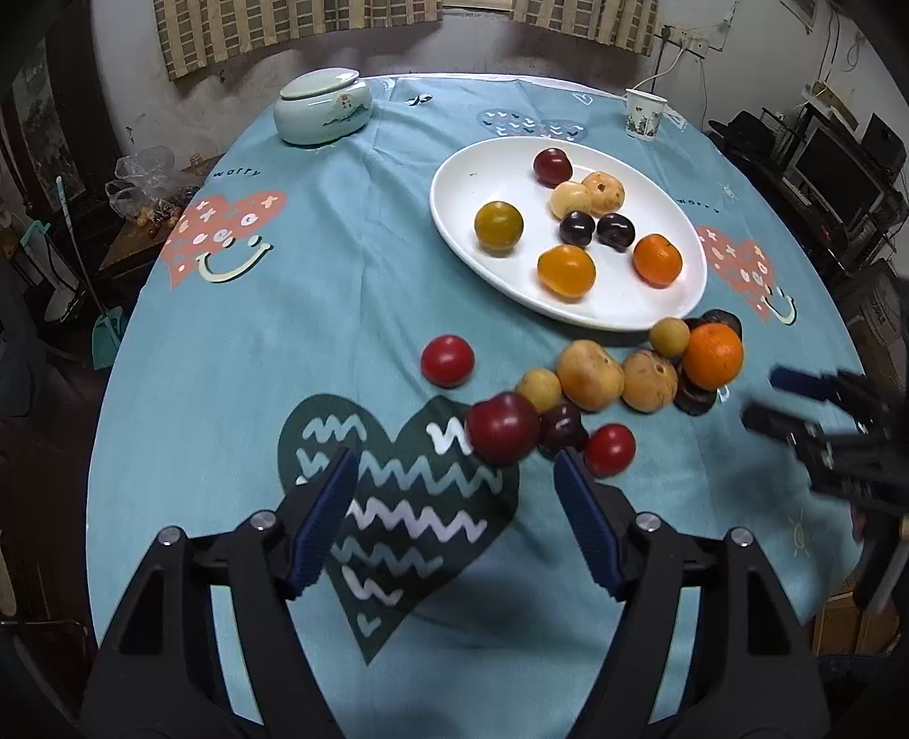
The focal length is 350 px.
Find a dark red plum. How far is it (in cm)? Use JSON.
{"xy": [503, 429], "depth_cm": 17.2}
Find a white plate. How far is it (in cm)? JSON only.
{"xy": [460, 187], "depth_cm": 29.4}
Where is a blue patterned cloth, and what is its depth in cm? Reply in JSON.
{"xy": [294, 318], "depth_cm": 23.1}
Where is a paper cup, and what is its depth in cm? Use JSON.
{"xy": [644, 112], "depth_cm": 38.9}
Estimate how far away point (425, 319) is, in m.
0.237
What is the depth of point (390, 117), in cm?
39.6
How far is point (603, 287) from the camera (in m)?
0.255
